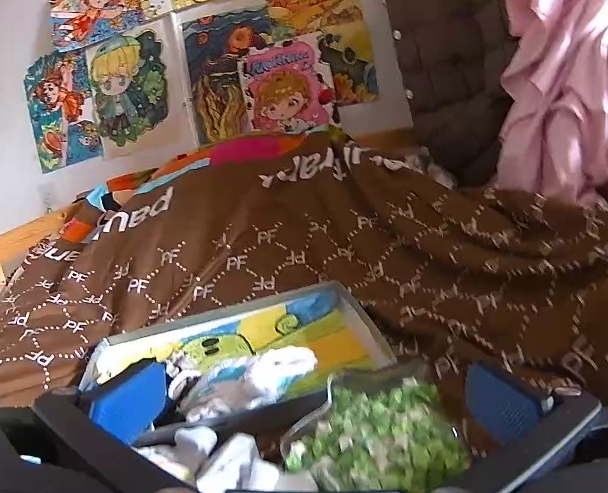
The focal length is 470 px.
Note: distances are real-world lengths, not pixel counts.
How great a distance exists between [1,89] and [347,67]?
115.1cm

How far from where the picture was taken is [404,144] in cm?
119.1

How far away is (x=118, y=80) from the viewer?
1281 mm

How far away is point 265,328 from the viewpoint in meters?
0.630

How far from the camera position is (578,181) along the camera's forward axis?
19.36 inches

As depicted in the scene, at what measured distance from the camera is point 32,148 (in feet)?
4.422

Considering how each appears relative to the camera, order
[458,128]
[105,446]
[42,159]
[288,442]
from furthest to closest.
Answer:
[42,159], [458,128], [288,442], [105,446]

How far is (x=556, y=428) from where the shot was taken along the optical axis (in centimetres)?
7.0

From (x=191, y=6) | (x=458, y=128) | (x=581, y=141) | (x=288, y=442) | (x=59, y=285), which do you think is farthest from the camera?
(x=191, y=6)

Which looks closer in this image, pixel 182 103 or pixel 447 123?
pixel 447 123

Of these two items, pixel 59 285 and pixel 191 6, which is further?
pixel 191 6

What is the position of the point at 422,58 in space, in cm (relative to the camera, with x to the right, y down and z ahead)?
(24.7, -39.4, 91.3)

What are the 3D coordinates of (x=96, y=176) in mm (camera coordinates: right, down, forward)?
(-648, -217, 1362)

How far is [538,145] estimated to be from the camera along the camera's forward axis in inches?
21.88

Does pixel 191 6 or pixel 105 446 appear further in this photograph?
pixel 191 6

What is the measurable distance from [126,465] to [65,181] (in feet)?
4.989

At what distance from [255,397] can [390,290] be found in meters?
0.290

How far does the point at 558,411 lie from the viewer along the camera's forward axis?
0.075 m

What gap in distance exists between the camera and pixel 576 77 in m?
0.503

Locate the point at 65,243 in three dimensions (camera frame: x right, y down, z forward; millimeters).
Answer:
(-561, -9, 1012)

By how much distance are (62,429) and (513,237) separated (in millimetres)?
532

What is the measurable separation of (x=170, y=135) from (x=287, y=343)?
93.2cm

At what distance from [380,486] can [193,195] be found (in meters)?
0.716
